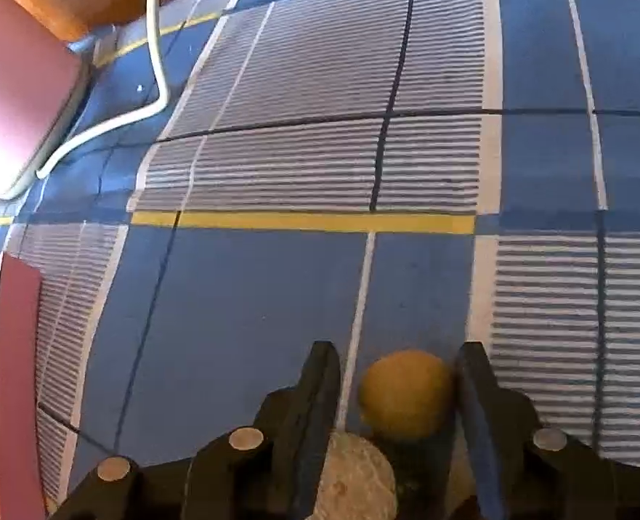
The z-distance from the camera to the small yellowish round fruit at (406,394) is 0.11 m.
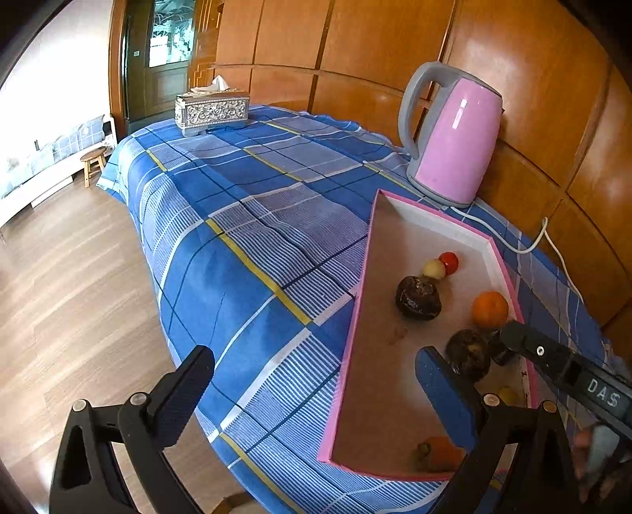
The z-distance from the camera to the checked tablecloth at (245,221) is 0.26 m.
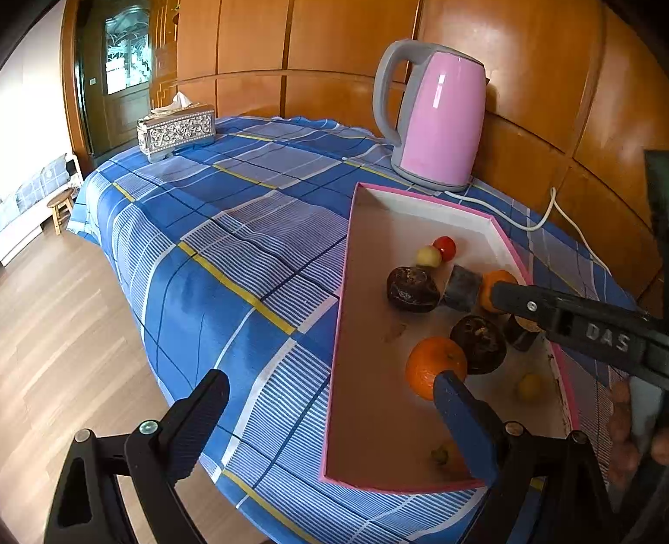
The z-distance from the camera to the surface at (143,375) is 0.62 m.
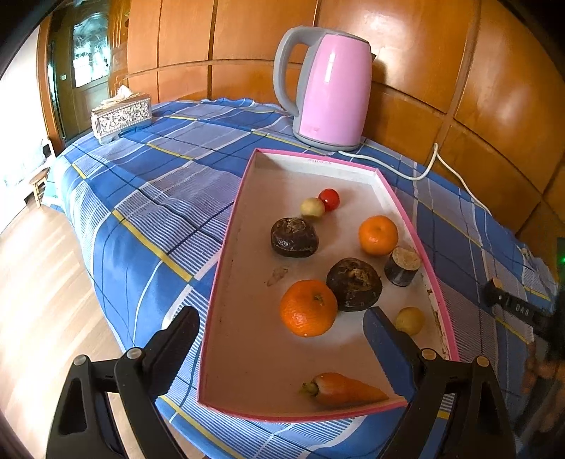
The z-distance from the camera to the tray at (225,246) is 0.17 m.
